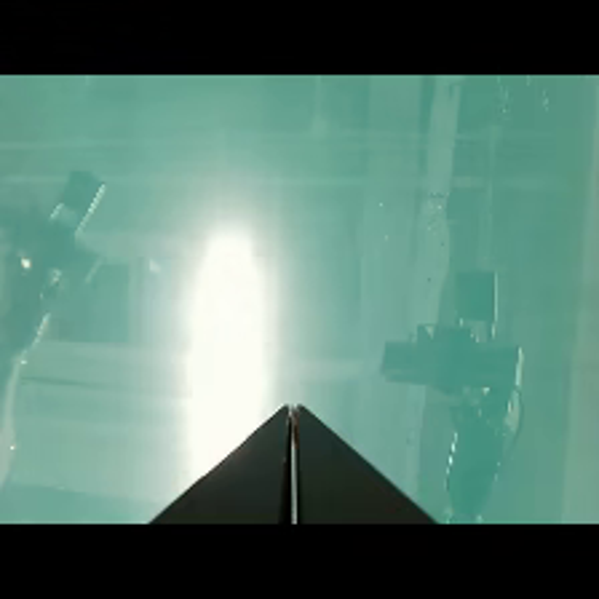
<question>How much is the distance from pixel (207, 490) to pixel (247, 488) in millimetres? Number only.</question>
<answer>8</answer>
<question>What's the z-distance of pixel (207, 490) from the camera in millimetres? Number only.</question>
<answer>115</answer>
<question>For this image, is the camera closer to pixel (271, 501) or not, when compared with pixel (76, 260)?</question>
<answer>yes</answer>
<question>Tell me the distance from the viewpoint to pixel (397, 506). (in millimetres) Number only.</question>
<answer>108</answer>
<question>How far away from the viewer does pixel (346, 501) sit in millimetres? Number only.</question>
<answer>110</answer>
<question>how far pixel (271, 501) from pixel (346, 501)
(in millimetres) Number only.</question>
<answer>16</answer>
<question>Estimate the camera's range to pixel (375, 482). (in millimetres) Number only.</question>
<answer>118</answer>
